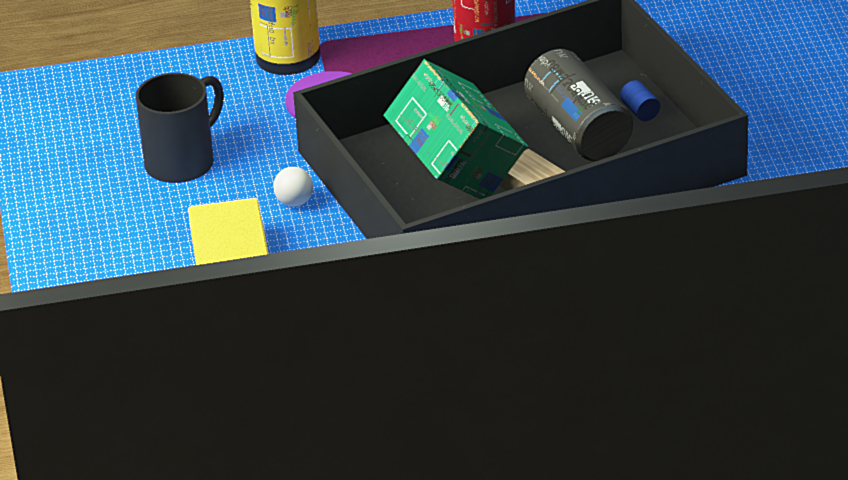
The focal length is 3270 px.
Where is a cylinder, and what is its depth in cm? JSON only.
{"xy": [640, 100], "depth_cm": 335.8}
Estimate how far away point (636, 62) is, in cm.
345.1
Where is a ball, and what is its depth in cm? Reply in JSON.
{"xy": [293, 186], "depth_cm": 326.5}
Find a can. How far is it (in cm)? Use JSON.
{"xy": [578, 105], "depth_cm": 329.6}
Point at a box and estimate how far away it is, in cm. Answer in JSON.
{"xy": [455, 130], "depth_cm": 323.2}
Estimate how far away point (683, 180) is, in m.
3.260
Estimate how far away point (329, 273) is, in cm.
250.4
